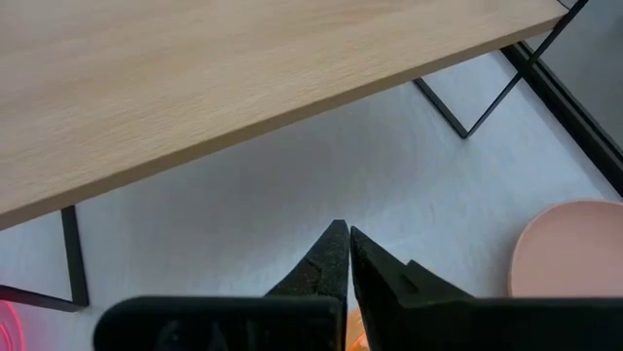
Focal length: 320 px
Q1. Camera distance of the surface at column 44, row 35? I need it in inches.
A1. 7.3

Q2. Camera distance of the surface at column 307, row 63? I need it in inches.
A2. 7.3

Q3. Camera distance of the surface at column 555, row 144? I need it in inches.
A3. 13.3

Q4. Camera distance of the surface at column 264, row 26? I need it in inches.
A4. 7.8

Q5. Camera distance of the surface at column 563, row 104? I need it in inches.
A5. 13.7

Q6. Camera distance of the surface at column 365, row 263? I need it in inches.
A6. 3.1

